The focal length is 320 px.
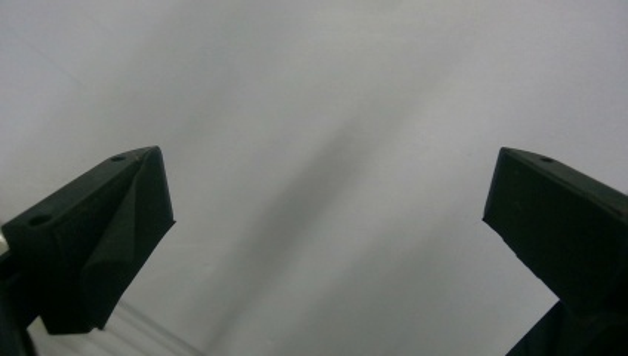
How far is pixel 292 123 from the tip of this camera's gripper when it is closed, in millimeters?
65

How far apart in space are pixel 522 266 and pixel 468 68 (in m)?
0.115

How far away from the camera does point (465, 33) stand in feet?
0.542

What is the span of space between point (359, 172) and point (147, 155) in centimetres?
11.3

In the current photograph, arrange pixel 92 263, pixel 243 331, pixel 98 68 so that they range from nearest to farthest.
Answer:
pixel 92 263 < pixel 98 68 < pixel 243 331

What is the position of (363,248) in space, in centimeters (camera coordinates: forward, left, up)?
(17.7, -2.7, -3.8)

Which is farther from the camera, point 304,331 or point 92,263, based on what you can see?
point 304,331

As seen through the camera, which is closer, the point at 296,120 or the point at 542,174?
the point at 542,174

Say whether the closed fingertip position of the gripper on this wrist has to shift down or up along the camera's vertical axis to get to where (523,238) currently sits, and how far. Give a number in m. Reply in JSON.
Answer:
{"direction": "down", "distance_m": 0.020}

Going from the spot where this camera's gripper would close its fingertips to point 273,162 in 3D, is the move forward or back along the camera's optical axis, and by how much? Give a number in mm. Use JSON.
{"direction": "forward", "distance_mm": 61}

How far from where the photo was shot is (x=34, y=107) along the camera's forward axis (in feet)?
0.522

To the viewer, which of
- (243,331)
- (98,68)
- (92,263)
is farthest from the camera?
(243,331)

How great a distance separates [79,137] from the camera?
0.531ft

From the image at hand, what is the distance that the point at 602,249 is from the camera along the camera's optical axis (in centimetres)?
6.0

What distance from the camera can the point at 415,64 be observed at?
0.166 metres

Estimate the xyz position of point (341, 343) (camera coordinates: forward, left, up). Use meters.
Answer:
(0.183, -0.015, -0.094)

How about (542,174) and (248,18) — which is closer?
(542,174)

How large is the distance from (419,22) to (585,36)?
8.9cm

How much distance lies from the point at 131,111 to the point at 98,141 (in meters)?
0.023

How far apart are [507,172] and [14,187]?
219mm

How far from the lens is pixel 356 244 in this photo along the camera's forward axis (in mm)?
176

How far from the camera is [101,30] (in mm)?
156

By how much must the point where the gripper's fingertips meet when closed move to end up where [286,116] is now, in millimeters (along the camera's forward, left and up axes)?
(58, 19, 27)

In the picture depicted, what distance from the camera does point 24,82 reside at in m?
0.157

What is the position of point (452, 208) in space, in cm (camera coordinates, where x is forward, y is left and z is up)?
(17.6, -7.6, -1.6)

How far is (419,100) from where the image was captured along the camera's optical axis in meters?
0.168

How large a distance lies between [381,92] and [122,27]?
0.133 m
